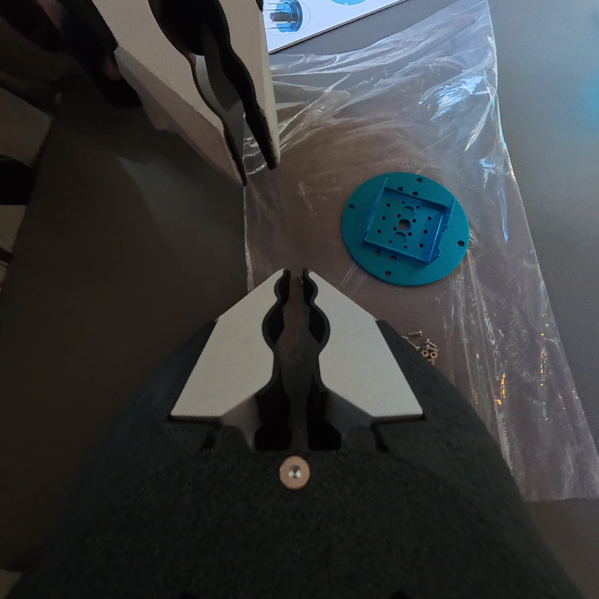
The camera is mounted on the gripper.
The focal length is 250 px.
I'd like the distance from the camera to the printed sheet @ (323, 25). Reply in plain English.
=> Roughly 8.1 inches from the viewpoint.
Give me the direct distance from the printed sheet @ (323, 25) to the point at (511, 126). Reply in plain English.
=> Best guess: 6.6 inches.
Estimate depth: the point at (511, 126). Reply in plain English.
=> Approximately 7.1 inches.
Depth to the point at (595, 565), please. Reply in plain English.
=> Close to 4.6 inches.
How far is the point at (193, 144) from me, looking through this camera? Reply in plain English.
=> About 4.7 inches from the camera.
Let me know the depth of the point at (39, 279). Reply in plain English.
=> Maybe 6.2 inches.
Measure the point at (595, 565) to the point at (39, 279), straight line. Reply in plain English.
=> approx 13.1 inches
